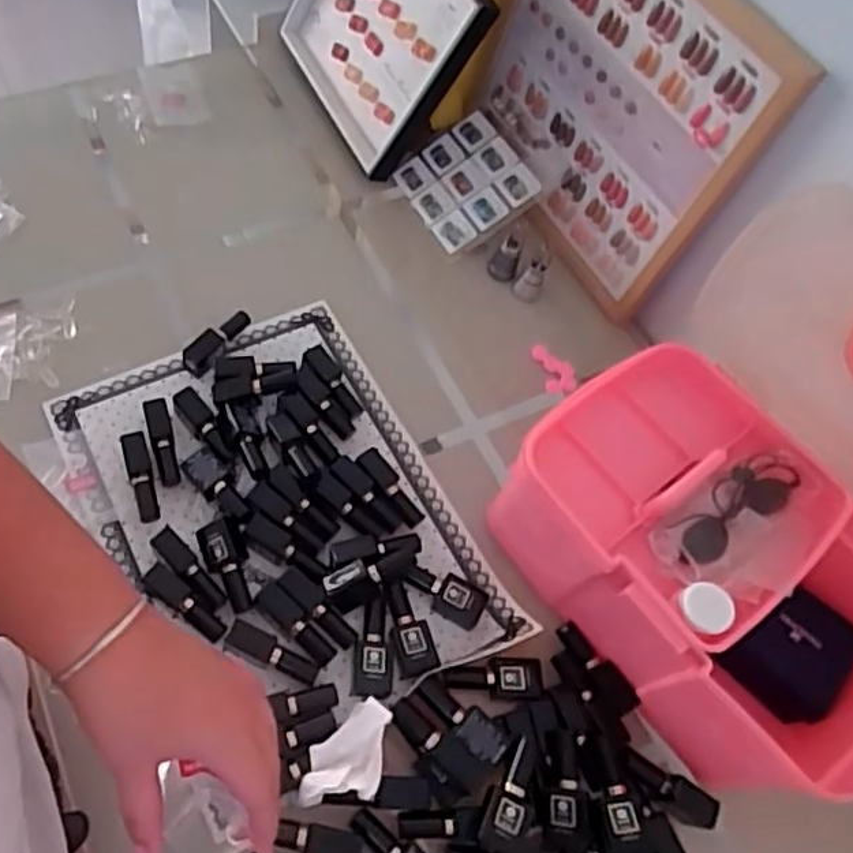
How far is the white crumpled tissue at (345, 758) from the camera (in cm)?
58.1
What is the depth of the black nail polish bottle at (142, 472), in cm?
69.0
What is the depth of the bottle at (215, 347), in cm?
76.6
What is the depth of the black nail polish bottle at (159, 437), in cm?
70.7
